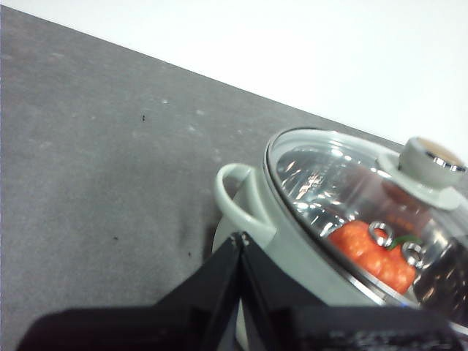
In image terms, to be aligned with the gripper, the knob must travel to the left.
In this shot, the vertical image direction of the pumpkin with respect to the knob is down.
To be in the horizontal centre of the wrist-camera image, the pumpkin would need to be nudged to the left.
